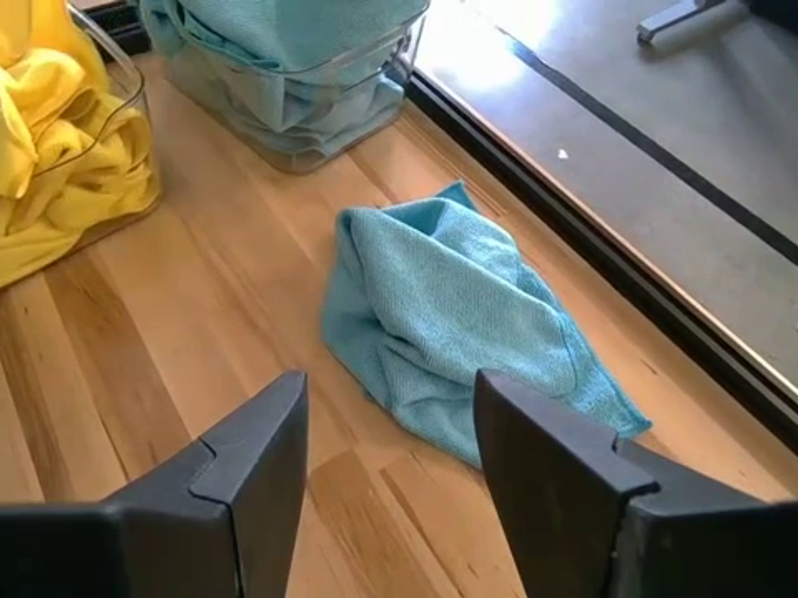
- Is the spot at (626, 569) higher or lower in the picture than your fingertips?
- Lower.
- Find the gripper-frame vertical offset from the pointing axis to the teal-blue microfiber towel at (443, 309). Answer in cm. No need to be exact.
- Down by 7 centimetres.
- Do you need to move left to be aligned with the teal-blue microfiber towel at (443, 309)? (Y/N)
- N.
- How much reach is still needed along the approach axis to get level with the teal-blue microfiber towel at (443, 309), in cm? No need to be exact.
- 23 centimetres.
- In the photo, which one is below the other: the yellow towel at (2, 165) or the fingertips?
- The fingertips.
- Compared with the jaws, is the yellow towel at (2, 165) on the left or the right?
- Left.
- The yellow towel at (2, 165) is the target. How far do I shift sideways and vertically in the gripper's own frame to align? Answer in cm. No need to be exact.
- Left by 21 centimetres; up by 2 centimetres.
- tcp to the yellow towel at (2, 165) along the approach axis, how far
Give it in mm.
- 218 millimetres.
